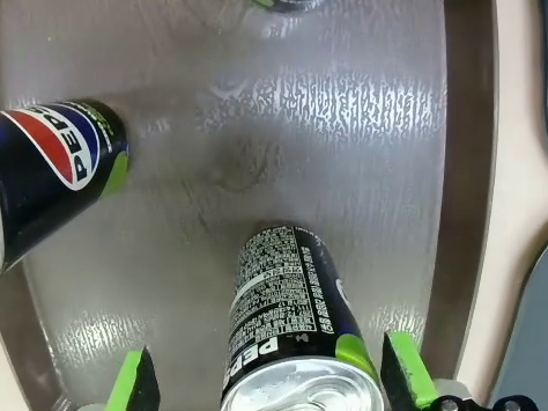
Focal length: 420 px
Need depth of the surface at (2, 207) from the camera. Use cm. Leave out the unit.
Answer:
9.7
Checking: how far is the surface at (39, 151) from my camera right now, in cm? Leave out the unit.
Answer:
11.9
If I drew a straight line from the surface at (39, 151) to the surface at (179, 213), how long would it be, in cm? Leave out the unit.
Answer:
10.5
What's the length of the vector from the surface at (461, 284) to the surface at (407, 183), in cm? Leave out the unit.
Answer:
6.7
